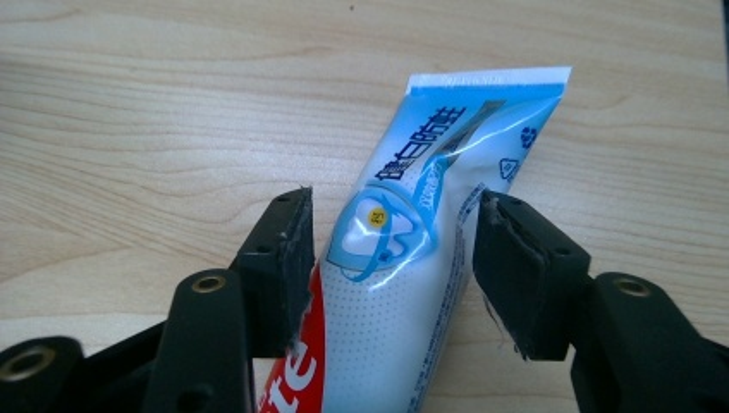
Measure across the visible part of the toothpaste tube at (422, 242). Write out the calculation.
Actual size ~ 3.8 cm
Edges: (346, 208), (470, 264)
Size in pixels = sqrt((470 - 346)**2 + (264 - 208)**2) = 136 px
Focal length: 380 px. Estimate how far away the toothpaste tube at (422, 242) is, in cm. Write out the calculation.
Distance from the camera = focal length * actual size / size in pixels = 380 * 3.8 / 136 = 10.6 cm
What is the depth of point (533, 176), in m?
0.138
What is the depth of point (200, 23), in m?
0.160
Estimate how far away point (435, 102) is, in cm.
13.5
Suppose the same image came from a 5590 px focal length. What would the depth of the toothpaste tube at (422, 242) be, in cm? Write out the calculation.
Distance from the camera = focal length * actual size / size in pixels = 5590 * 3.8 / 136 = 156.2 cm
